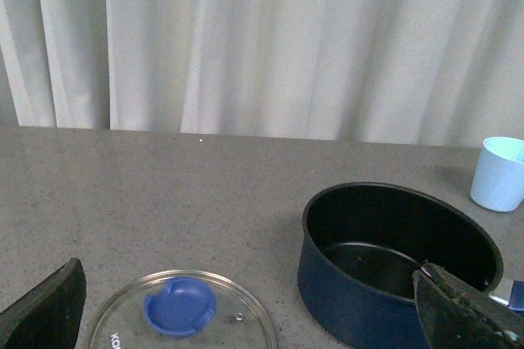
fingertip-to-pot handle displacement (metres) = 0.239 right, 0.166 down, 0.161 forward
